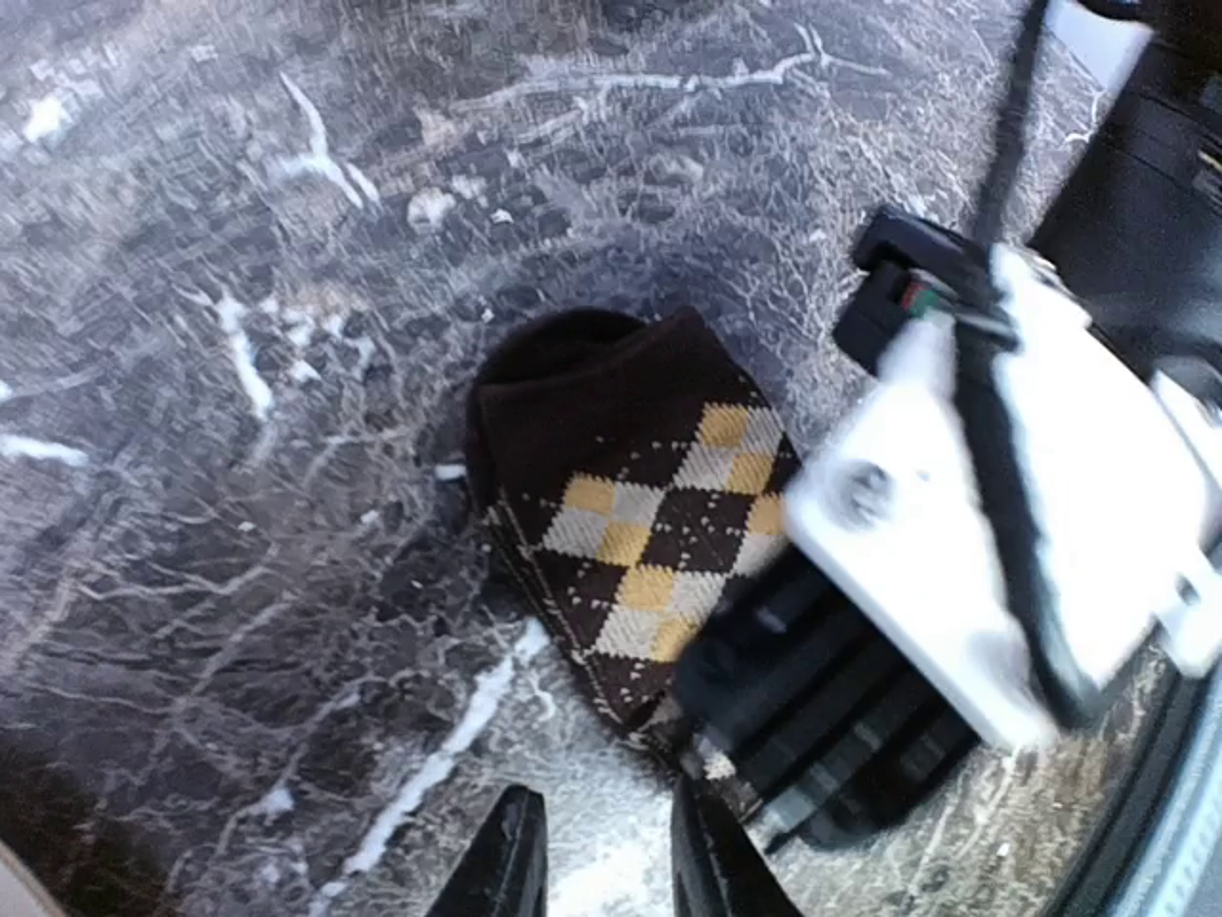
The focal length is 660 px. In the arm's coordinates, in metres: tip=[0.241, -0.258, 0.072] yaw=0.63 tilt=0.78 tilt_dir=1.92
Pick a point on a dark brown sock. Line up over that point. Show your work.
Dark brown sock: at (631, 459)
Spot straight below the gripper: (537, 756)
Offset right in the image ≈ 0.020 m
Offset up in the image ≈ 0.072 m
Image right, in the arm's axes = (cos(yaw), sin(yaw)) = (cos(0.63), sin(0.63)) = (0.808, 0.589)
Image up, in the arm's axes = (-sin(yaw), cos(yaw)) = (-0.589, 0.808)
Move = offset right × image right + offset up × image up = 0.020 × (0.808, 0.589) + 0.072 × (-0.589, 0.808) = (-0.026, 0.070) m
New position = tip + move = (0.241, -0.258) + (-0.026, 0.070) = (0.215, -0.188) m
Distance to move = √((-0.026)² + 0.070²) = 0.075 m
Lined up already (within 0.02 m)? 0.075 ≥ 0.02, so no
